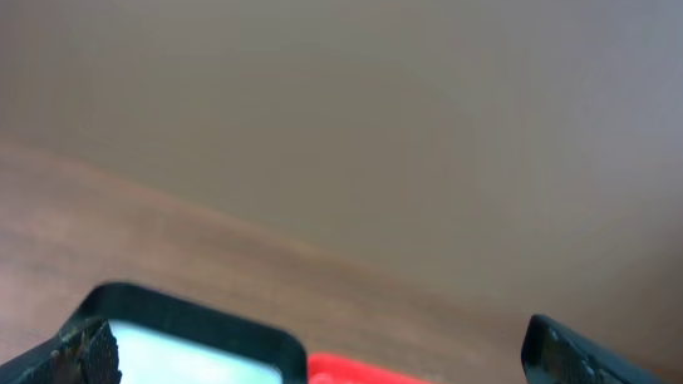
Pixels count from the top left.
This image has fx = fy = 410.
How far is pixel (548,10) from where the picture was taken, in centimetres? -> 57
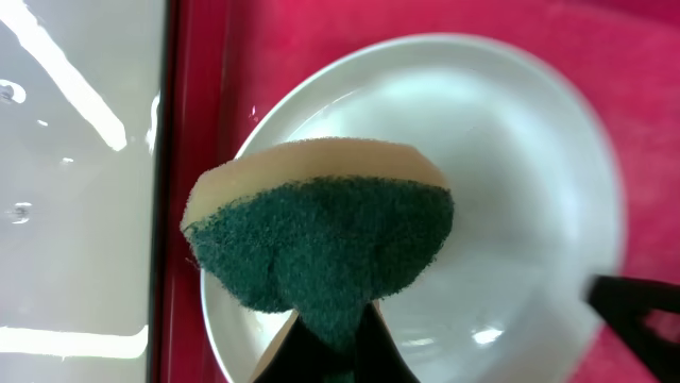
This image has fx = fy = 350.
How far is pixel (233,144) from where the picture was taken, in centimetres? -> 14
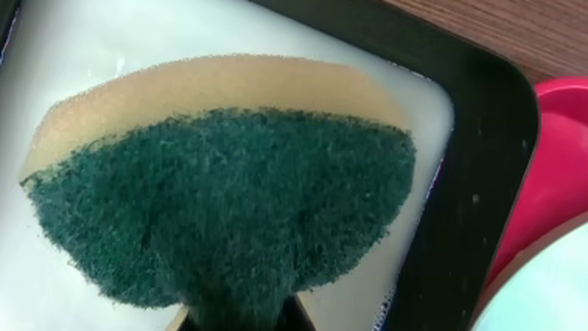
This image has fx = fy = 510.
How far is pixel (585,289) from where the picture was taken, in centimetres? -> 24
